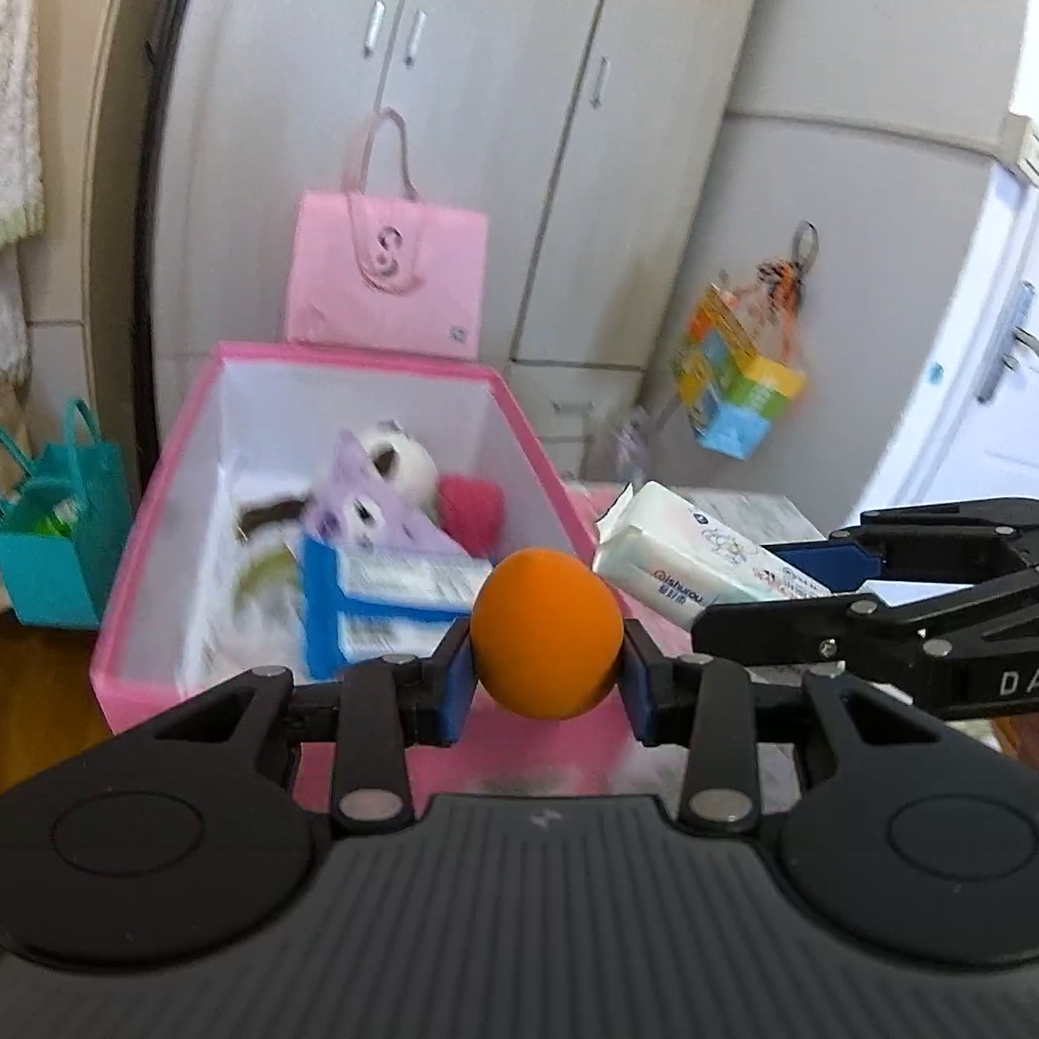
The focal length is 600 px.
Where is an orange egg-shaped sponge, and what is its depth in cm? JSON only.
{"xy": [545, 619], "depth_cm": 12.2}
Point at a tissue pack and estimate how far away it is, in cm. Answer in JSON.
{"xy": [665, 553], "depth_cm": 16.3}
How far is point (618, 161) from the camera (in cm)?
103.0
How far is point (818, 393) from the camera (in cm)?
90.8
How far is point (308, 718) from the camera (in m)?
0.088
